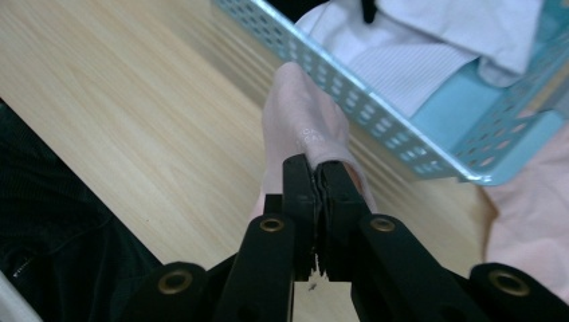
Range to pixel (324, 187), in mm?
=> I'd say 88 millimeters.
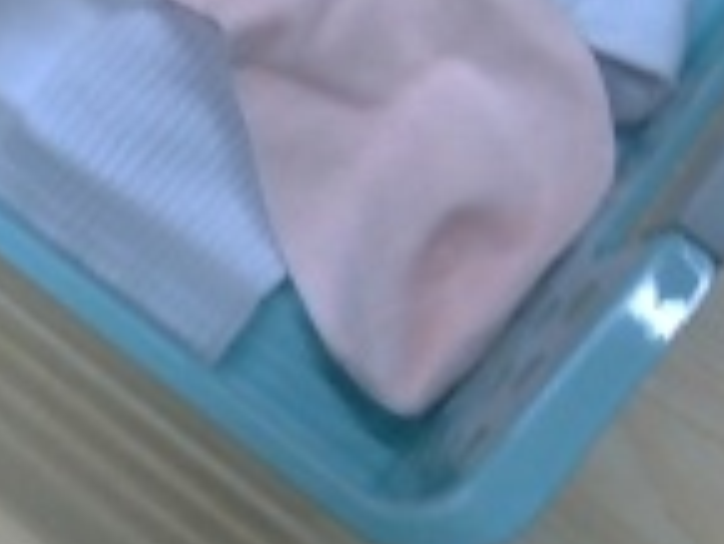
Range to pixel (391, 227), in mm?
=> I'd say 234 millimeters.
